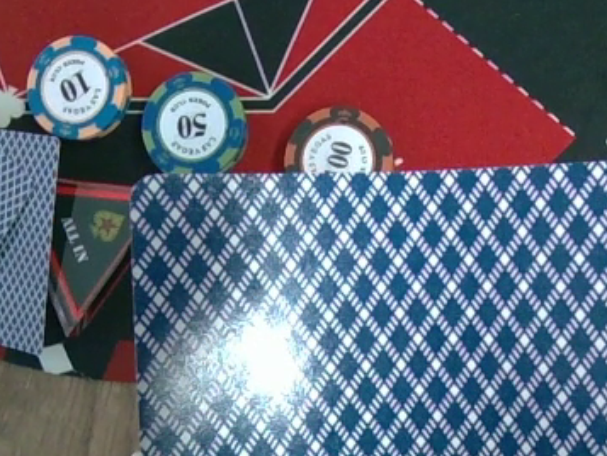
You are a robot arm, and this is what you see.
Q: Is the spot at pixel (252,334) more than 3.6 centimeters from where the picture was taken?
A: yes
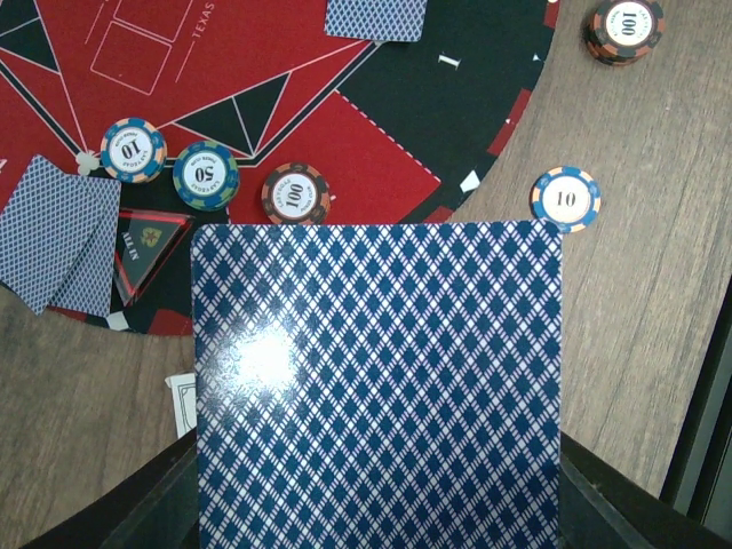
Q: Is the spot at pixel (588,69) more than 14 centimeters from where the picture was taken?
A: yes
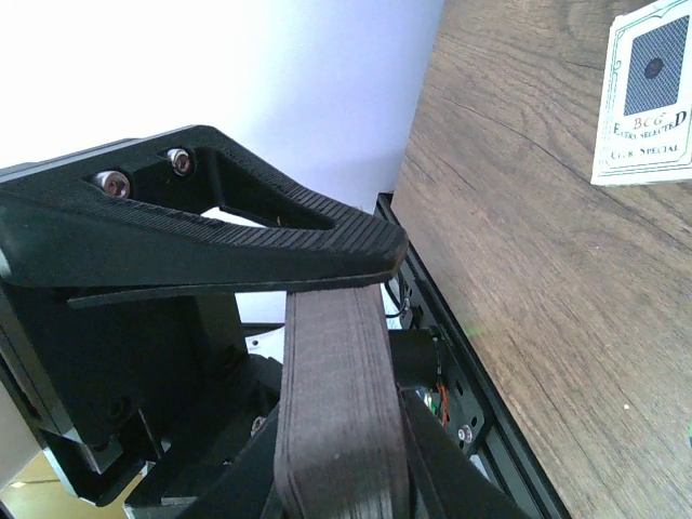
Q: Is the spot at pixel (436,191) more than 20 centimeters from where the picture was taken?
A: yes
